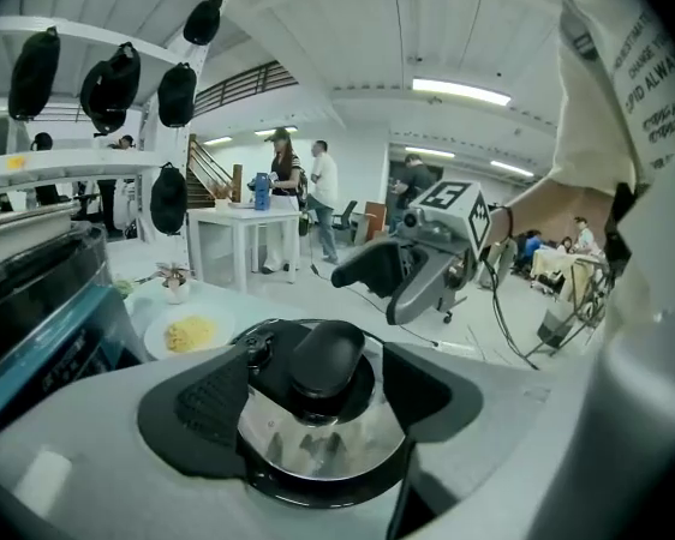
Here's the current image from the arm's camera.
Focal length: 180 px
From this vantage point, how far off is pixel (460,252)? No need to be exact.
about 16 cm
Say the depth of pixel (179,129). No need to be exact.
about 42 cm
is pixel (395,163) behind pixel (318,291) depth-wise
yes
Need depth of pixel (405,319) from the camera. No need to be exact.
about 16 cm
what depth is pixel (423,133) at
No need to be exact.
about 356 cm
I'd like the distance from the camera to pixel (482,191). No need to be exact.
about 17 cm
